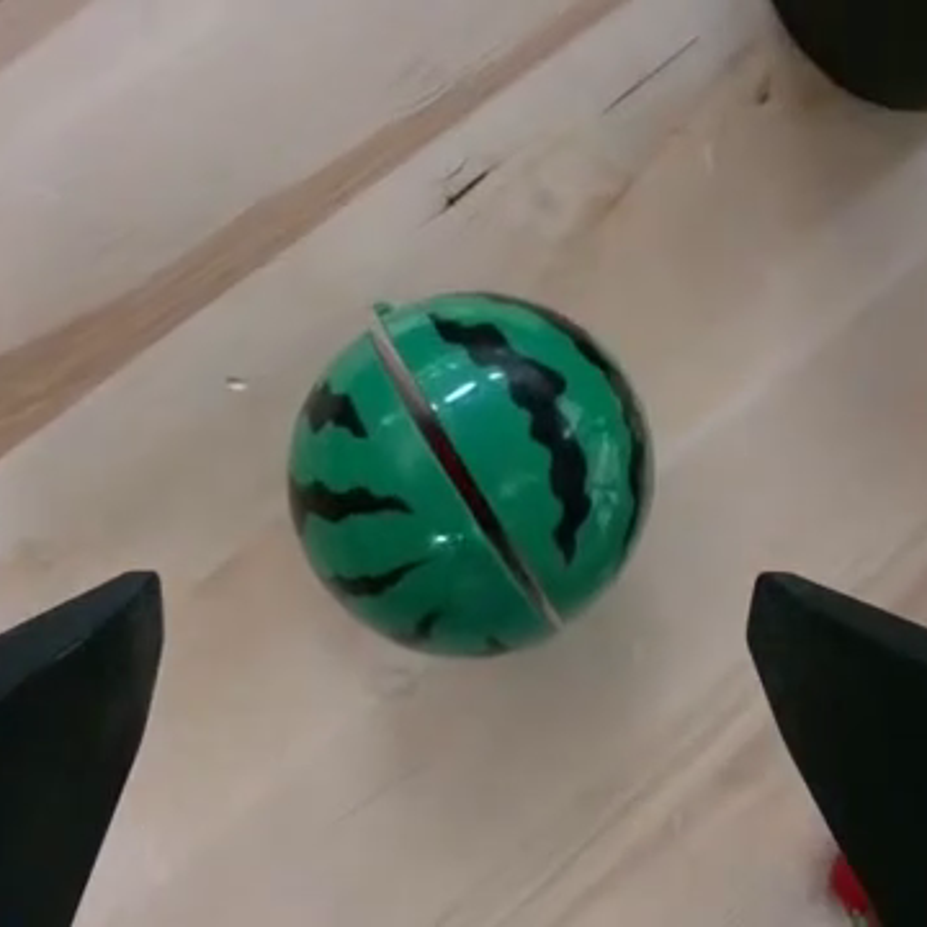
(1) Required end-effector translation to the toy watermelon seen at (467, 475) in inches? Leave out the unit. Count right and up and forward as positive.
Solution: +0.0, +0.5, +0.6
